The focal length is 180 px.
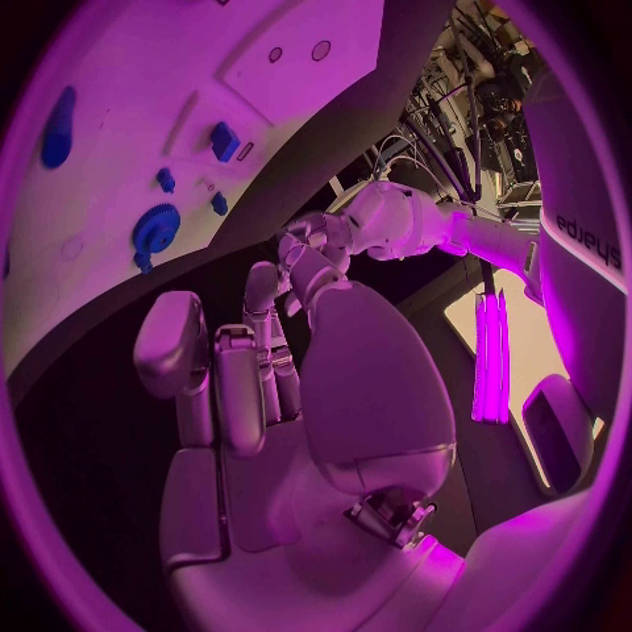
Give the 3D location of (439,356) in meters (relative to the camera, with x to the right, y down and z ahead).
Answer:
(1.402, 0.354, 1.623)

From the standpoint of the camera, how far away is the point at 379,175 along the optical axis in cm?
110.8

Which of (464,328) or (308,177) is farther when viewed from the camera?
(464,328)

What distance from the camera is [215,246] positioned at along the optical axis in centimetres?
36.3

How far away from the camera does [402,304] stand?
2662 millimetres

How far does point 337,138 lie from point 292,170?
0.113 m

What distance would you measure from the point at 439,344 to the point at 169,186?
7.535ft

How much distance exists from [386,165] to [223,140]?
49.80 inches

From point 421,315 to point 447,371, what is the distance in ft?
2.986

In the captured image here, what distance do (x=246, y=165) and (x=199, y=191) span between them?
0.066 m

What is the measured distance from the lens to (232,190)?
228 millimetres

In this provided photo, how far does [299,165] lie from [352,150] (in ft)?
0.724

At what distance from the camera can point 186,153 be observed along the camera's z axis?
107 mm

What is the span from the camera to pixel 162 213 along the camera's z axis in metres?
0.136

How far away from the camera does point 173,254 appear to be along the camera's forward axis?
231 mm

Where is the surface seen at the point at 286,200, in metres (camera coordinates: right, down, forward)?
(-0.070, -0.264, 0.466)

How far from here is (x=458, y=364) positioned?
4.564 ft

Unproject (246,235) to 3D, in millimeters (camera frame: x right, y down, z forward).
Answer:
(-185, -188, 475)

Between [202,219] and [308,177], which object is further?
[308,177]

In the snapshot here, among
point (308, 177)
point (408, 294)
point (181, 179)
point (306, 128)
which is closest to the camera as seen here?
point (181, 179)

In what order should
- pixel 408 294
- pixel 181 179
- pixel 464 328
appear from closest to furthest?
pixel 181 179 < pixel 464 328 < pixel 408 294

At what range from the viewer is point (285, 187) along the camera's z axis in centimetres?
37.8

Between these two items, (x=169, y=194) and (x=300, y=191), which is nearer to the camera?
(x=169, y=194)
